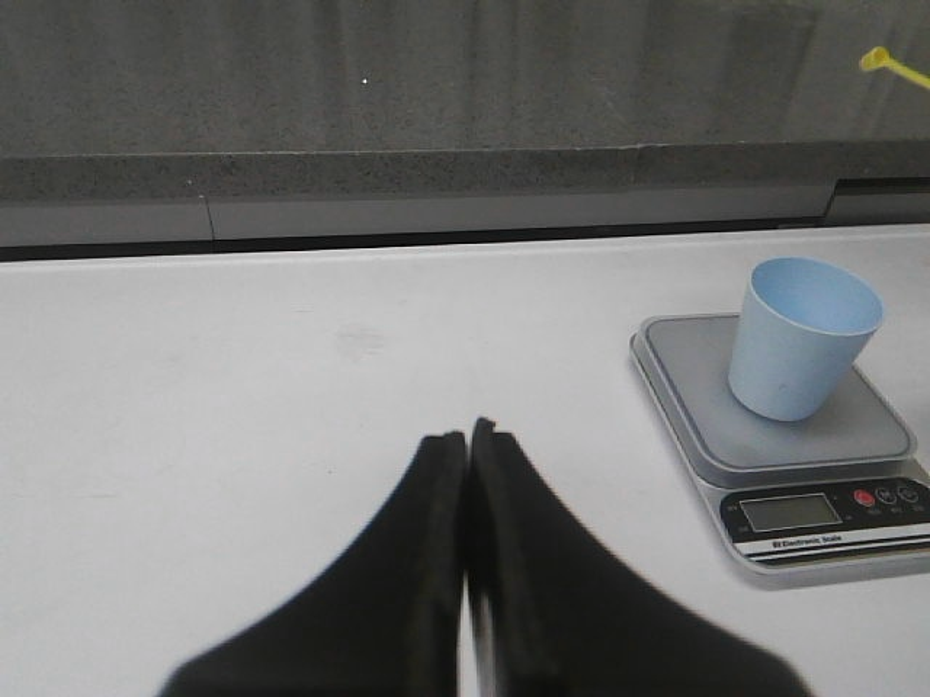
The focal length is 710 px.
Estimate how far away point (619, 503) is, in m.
0.44
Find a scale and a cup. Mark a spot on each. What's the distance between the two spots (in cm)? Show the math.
Scale: pixel (818, 500), depth ≈ 42.4 cm
Cup: pixel (776, 359), depth ≈ 41.8 cm
Difference in the image plane ≈ 8.8 cm
Depth difference = 42.4 - 41.8 = 0.6 cm
Distance = √(difference in the image plane² + depth difference²) = √(8.8² + 0.6²) = 8.8 cm
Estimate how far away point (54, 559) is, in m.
0.39
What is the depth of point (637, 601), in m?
0.07
